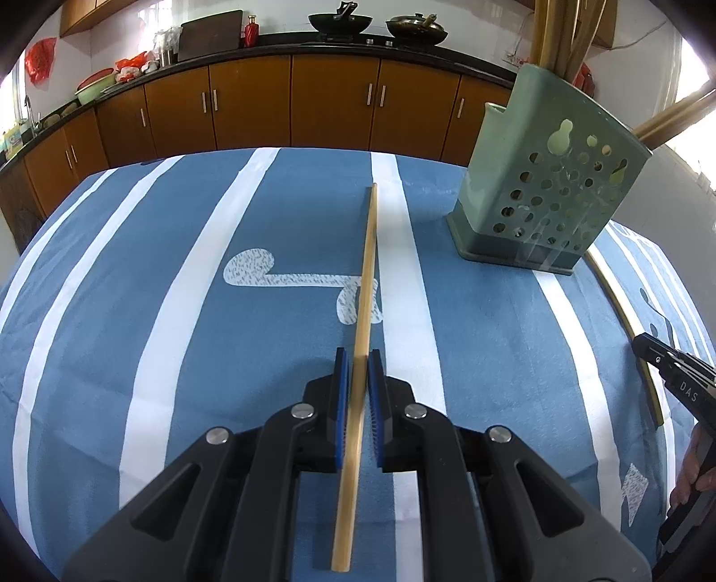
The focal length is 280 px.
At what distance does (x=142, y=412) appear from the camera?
96 millimetres

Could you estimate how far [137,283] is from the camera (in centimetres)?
14.4

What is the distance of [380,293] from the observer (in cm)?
16.1

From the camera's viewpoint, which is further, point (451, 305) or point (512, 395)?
point (451, 305)

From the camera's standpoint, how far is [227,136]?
106.6cm

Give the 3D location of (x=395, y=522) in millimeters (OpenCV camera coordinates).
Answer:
(16, 96, 84)

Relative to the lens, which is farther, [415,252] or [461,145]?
[461,145]

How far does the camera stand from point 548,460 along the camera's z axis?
0.328ft

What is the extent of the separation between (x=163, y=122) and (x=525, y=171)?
1523mm

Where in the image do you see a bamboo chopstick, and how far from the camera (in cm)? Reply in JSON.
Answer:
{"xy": [365, 277], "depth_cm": 15.9}

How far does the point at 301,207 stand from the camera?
0.681ft

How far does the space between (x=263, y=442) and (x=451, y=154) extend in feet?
4.91

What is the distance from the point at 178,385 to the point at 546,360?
0.692ft

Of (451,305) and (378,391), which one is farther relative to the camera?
(451,305)

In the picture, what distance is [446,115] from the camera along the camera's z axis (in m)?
1.07

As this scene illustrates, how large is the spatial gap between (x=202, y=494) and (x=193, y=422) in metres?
0.07

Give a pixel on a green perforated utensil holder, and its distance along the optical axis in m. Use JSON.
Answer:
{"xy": [550, 179], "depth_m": 0.132}

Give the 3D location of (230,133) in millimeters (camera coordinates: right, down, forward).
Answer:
(-608, -760, 1058)

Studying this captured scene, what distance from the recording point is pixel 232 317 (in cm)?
14.0
